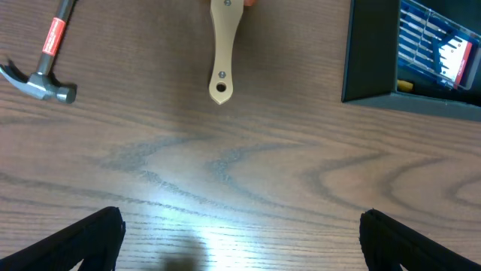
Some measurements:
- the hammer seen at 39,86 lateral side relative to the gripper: Left.
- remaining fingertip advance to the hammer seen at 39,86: 15 centimetres.
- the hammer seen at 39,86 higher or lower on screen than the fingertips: Higher.
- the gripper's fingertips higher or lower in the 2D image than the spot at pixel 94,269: Higher.
